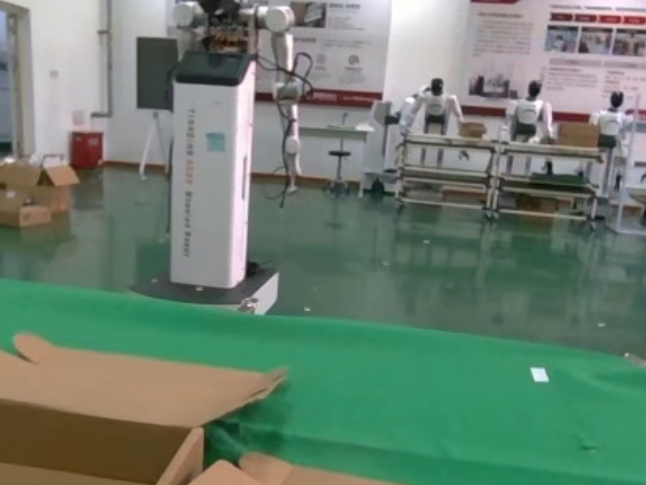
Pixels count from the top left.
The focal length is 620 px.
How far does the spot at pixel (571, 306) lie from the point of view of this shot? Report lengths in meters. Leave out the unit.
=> 3.697
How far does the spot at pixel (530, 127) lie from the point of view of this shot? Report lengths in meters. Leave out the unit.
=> 6.123
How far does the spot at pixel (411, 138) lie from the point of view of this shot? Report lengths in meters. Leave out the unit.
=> 6.255
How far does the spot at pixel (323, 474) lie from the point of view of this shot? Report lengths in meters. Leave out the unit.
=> 0.472
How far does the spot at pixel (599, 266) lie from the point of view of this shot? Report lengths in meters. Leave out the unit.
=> 4.630
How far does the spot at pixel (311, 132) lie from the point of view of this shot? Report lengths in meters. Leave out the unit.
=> 6.753
